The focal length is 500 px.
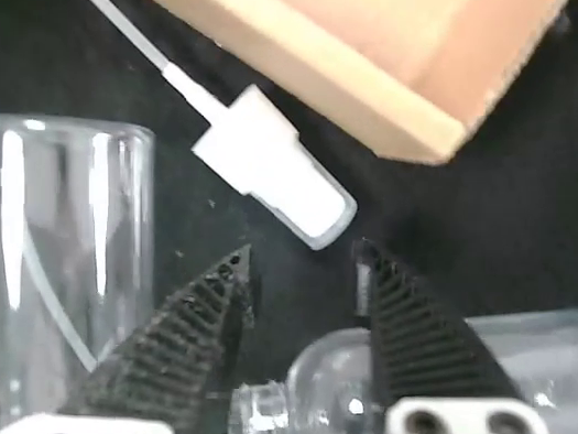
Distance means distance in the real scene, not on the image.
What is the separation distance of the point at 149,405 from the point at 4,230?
3.21 inches

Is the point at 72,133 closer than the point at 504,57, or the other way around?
the point at 504,57

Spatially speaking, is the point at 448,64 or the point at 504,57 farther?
the point at 448,64

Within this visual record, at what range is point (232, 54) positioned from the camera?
134 millimetres

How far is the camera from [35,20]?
0.433ft

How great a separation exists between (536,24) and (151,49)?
9.4 cm

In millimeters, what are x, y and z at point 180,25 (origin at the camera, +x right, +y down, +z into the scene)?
(-29, -51, 133)

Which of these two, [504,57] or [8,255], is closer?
[504,57]

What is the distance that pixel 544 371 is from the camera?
0.474 feet

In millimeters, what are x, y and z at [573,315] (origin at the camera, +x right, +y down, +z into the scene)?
(83, 29, 146)

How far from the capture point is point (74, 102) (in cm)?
13.6

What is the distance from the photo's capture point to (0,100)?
0.443ft

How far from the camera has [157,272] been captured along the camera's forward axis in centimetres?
14.2

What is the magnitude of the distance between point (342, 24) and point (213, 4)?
0.06 m

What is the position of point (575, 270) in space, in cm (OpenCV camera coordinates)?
(8.5, 1.6, 14.8)

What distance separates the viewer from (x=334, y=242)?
0.14m

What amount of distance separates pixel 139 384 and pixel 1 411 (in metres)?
0.08

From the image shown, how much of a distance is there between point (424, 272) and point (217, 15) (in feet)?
0.30

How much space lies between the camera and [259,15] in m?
0.08

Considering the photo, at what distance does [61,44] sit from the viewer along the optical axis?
0.13 m

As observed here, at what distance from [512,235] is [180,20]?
0.11m
